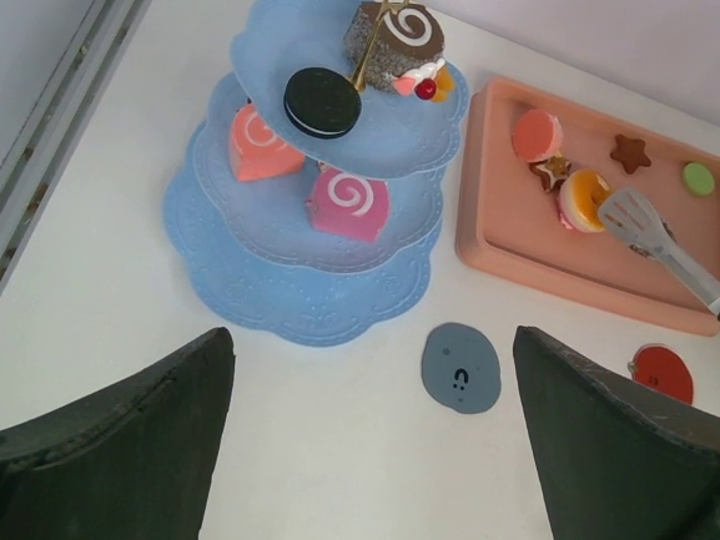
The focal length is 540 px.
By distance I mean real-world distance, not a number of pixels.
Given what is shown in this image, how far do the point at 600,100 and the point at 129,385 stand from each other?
727 millimetres

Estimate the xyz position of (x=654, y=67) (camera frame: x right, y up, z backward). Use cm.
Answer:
(37.9, 26.0, -67.4)

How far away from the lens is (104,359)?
44.7cm

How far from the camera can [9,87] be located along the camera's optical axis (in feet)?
1.655

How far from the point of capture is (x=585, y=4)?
61.9cm

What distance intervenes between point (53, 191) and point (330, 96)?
0.304 m

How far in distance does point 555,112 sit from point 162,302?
19.19 inches

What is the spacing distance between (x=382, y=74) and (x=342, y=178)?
3.54 inches

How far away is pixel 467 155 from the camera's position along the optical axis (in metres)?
0.596

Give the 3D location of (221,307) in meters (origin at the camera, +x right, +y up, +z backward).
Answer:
(-0.120, -0.033, -0.468)

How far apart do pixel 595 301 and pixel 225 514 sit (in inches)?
16.47

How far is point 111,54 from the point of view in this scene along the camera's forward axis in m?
0.566

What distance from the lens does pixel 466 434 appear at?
0.499 metres

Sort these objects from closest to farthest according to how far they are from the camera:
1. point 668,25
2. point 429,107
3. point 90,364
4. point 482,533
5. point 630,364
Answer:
point 429,107 < point 90,364 < point 482,533 < point 630,364 < point 668,25

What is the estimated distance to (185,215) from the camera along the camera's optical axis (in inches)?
19.41

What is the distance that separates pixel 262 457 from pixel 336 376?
93 millimetres

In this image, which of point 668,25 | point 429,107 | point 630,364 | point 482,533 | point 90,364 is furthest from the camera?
point 668,25

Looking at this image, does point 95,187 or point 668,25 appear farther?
point 668,25

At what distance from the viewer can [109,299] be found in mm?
463

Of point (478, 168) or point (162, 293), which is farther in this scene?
point (478, 168)

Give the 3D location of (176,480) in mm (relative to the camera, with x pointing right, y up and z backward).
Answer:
(-36, -42, -107)

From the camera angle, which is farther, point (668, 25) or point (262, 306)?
point (668, 25)

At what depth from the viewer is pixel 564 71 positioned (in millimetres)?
688
